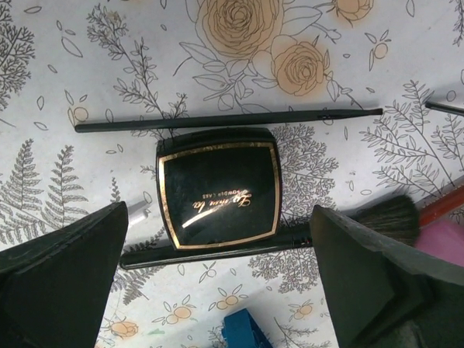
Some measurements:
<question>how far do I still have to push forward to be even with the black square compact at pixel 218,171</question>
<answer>2.9 cm</answer>
